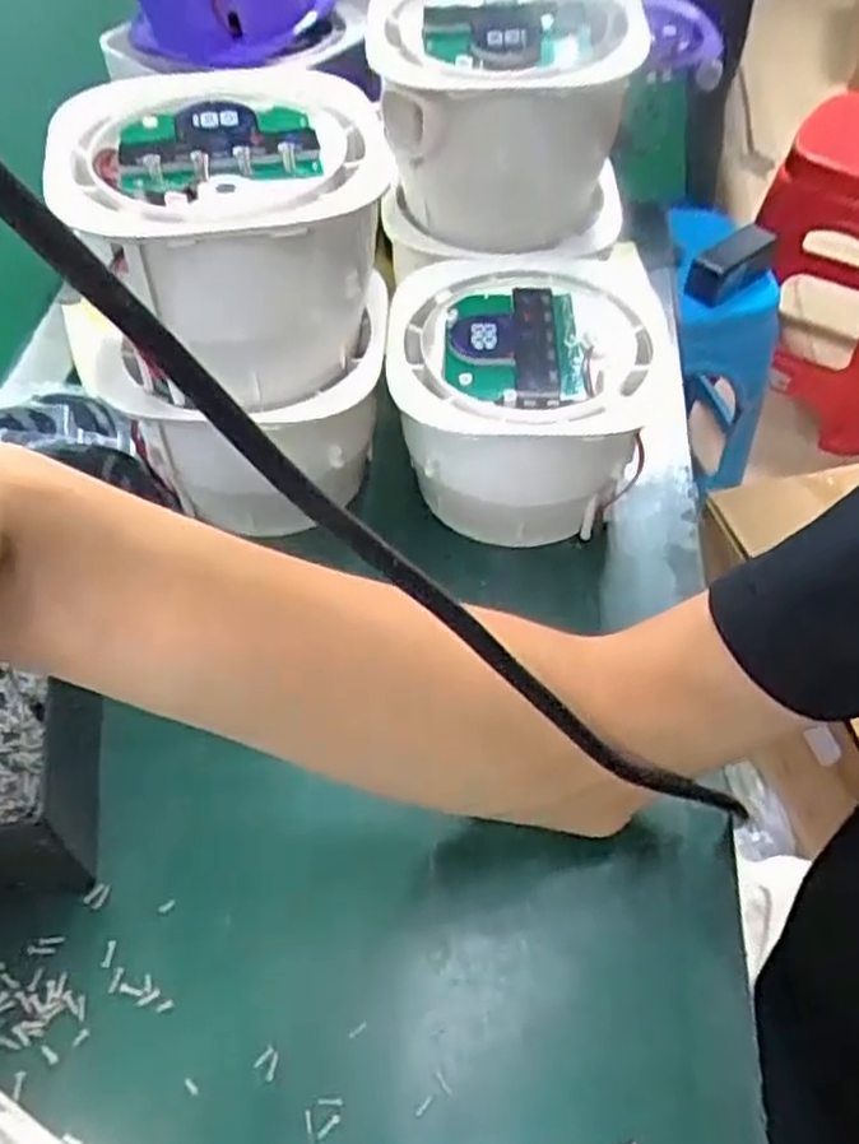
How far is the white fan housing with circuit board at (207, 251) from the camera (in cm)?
39.5
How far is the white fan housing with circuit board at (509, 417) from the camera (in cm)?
46.6
